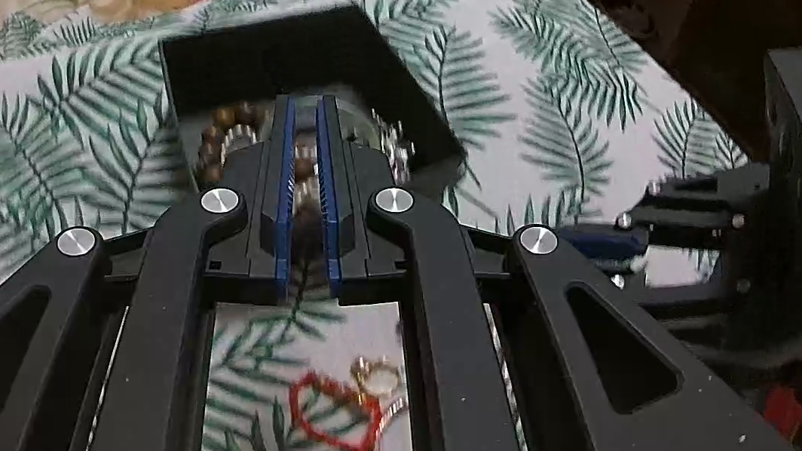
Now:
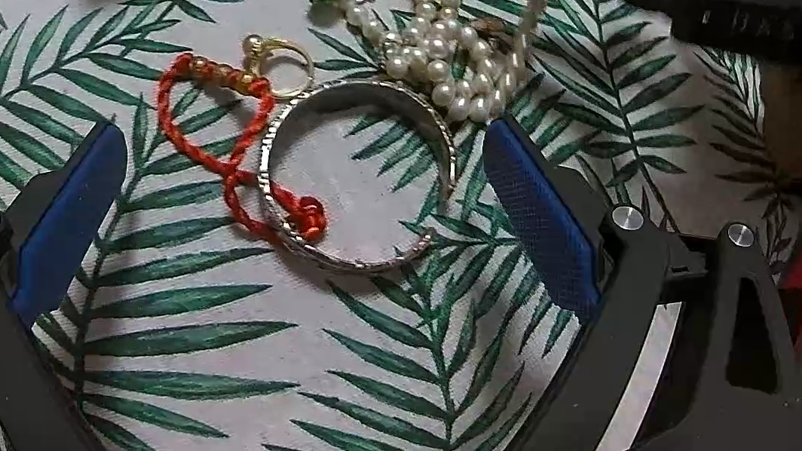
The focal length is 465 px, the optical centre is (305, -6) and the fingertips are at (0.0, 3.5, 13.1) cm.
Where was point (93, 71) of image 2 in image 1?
[234, 378]
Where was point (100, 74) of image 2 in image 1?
[240, 381]
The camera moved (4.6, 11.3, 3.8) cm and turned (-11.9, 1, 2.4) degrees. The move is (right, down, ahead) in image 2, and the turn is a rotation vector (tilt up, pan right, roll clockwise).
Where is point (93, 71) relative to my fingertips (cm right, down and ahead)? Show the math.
Match in image 1: (234, 378)
Lens distortion: too large to triangulate
Depth by eye ≈ 15.0 cm
Right of the camera ≈ -7.5 cm
Down from the camera ≈ 2.7 cm
Offset = (right, down, depth) - fingertips = (-7.5, 2.7, 15.0) - (0.0, 3.5, 13.1) = (-7.5, -0.8, 1.9) cm
Between the fingers? no
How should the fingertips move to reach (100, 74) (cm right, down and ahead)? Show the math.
Match in image 1: (240, 381)
Lens distortion: too large to triangulate
Depth by eye ≈ 15.0 cm
Right of the camera ≈ -7.2 cm
Down from the camera ≈ 2.8 cm
Offset = (right, down, depth) - fingertips = (-7.2, 2.8, 15.0) - (0.0, 3.5, 13.1) = (-7.2, -0.7, 1.9) cm
Between the fingers? no
